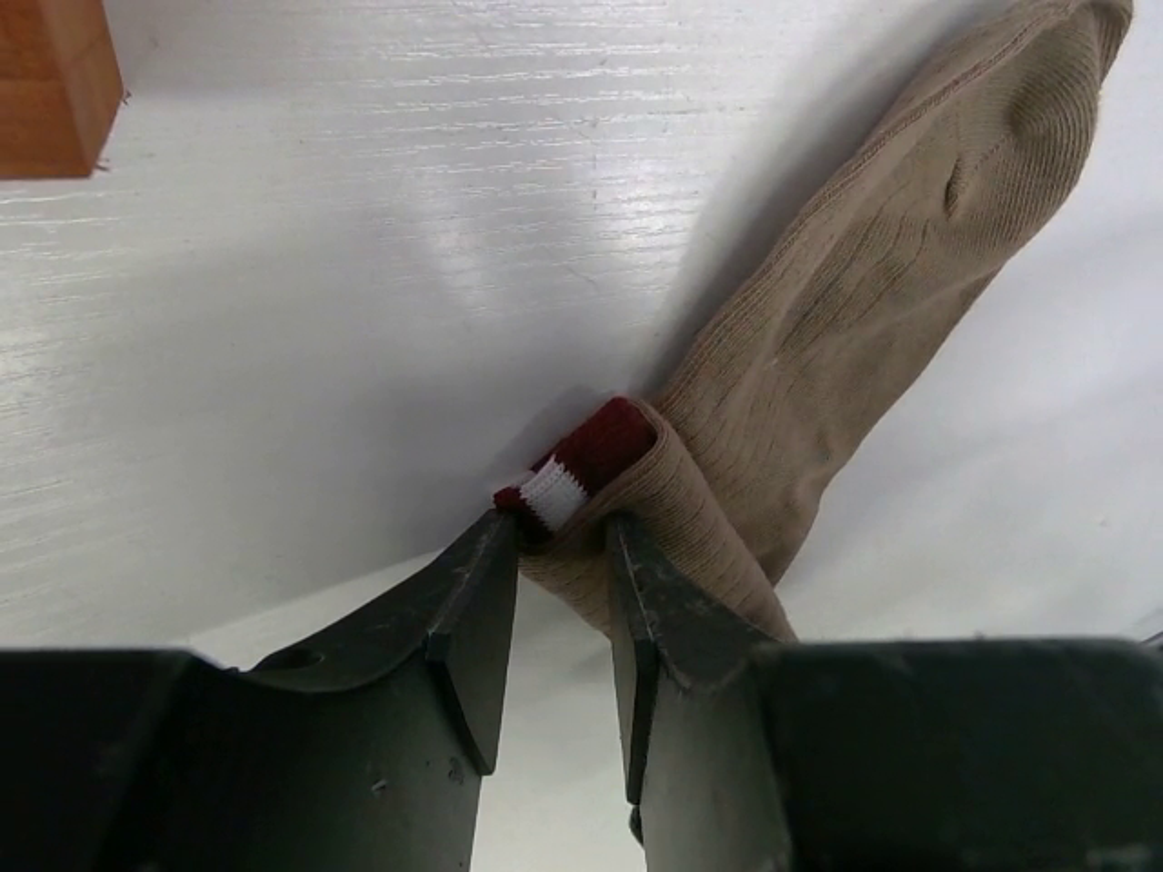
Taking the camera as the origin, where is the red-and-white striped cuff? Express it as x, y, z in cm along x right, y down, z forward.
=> (0.6, -0.2, 14.6)
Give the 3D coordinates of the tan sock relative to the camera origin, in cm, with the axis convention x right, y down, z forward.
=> (4.4, -1.3, 16.5)
